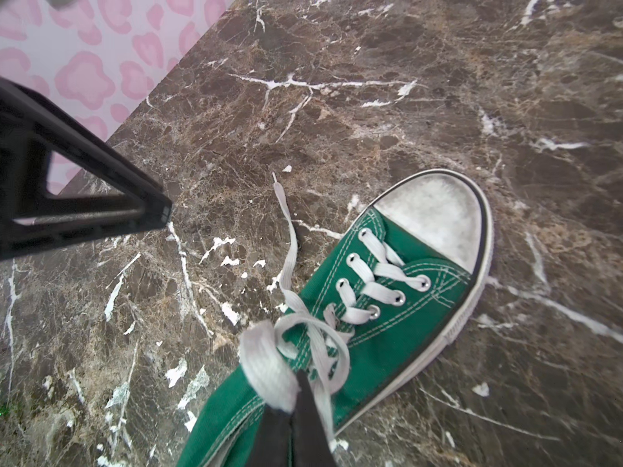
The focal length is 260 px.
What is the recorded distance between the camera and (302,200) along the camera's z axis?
262 millimetres

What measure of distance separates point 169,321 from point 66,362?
0.14m

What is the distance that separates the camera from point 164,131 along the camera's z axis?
0.39 metres

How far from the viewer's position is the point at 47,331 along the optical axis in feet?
0.96

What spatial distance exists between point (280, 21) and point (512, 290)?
0.46m

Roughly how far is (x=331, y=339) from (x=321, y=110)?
0.797ft

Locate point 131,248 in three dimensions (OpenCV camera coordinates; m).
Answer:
(-0.224, 0.018, 0.308)

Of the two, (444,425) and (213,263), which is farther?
(213,263)

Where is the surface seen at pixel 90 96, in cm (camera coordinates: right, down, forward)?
(-41.4, -24.1, 45.8)

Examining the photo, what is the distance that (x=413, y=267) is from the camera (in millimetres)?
167

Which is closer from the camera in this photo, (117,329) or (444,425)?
(444,425)

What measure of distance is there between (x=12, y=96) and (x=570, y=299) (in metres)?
0.29

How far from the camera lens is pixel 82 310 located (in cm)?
29.1

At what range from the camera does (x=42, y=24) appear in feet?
1.25

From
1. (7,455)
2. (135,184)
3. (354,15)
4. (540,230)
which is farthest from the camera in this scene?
(354,15)

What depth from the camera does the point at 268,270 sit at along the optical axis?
241 millimetres

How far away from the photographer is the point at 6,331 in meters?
0.32
